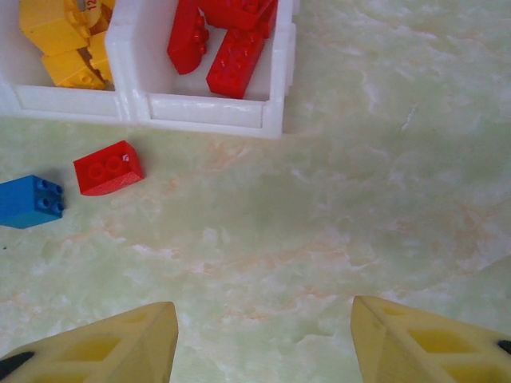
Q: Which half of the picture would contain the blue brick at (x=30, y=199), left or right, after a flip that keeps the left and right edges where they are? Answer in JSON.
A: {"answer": "left"}
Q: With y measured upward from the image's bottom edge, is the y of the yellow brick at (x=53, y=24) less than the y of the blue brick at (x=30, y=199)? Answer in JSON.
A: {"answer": "no"}
